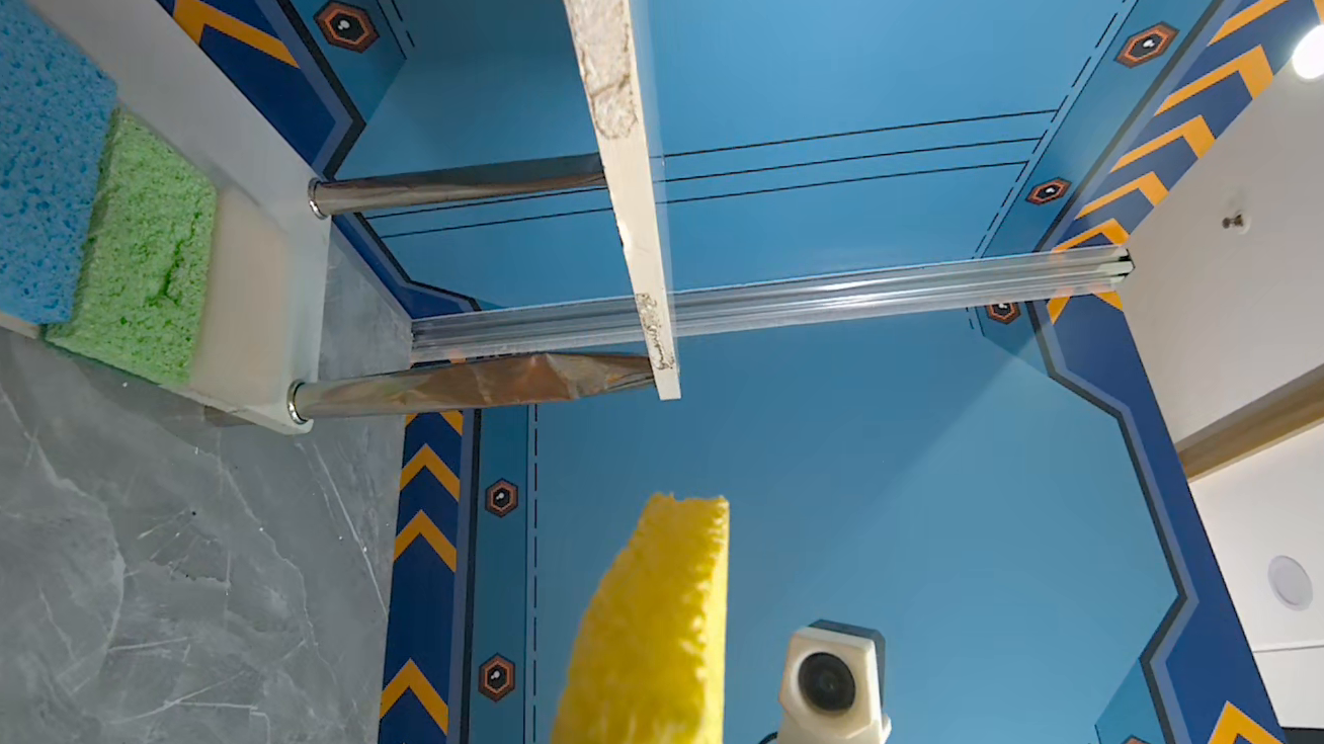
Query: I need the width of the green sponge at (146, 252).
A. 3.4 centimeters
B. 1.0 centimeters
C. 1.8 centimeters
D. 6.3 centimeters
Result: D. 6.3 centimeters
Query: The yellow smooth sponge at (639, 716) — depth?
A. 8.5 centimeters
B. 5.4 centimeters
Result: A. 8.5 centimeters
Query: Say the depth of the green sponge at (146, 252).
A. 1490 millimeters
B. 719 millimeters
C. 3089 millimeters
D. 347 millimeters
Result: D. 347 millimeters
